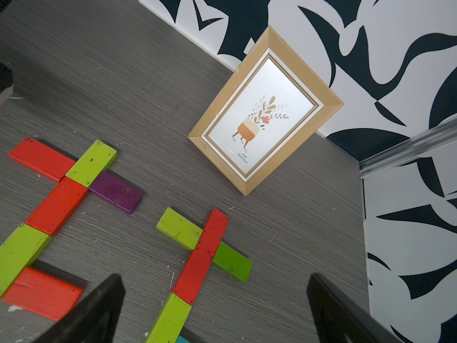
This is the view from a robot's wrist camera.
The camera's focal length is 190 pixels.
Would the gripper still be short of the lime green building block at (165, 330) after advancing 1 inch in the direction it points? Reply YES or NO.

YES.

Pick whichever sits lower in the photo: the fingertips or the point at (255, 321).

The point at (255, 321).

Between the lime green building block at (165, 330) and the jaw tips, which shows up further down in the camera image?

The lime green building block at (165, 330).

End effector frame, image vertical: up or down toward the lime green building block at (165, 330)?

down

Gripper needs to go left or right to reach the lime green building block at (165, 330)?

left

